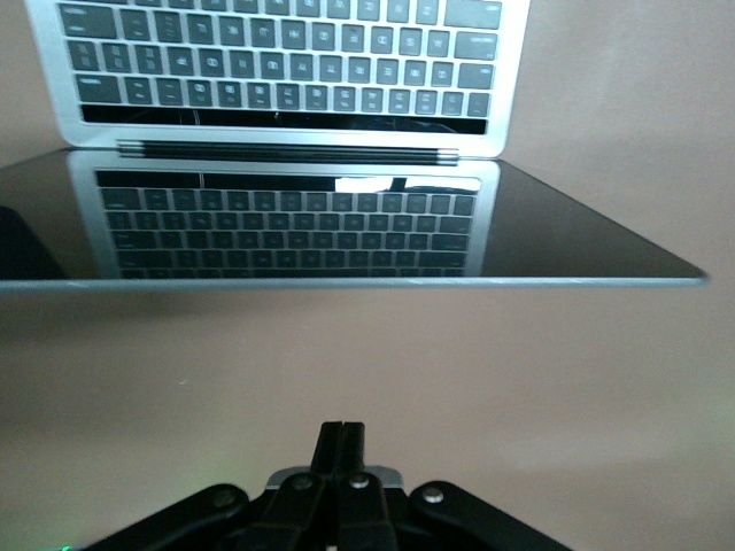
Locate a laptop with one point.
x=345, y=230

Find the depth of the spot at x=644, y=405.
470 mm

The spot at x=624, y=18 vs the spot at x=44, y=397: is the first one nearer the camera? (yes/no)
yes

